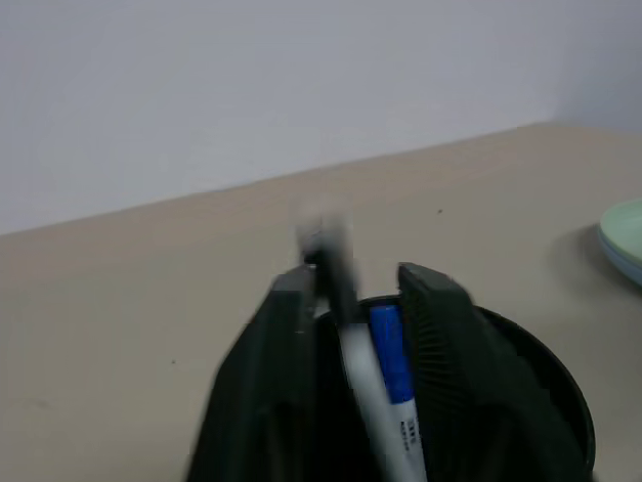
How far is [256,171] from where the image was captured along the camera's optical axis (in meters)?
0.615

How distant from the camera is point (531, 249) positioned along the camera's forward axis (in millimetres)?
379

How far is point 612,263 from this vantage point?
0.346 m

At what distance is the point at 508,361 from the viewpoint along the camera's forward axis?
0.209 ft

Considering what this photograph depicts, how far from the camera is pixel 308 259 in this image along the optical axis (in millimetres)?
116

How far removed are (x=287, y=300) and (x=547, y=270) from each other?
13.34 inches

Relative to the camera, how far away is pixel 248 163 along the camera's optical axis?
23.79 inches

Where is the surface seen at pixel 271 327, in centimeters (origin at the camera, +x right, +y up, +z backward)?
(-0.8, -1.5, -7.0)

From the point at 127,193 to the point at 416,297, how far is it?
56.8 centimetres

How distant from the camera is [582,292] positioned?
316 millimetres

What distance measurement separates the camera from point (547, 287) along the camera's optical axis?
1.071ft

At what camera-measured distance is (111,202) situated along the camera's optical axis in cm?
55.9

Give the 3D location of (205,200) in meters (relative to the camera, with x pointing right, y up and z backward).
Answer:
(-0.165, 0.059, -0.575)

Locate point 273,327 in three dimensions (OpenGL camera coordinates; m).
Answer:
(-0.008, -0.015, -0.070)
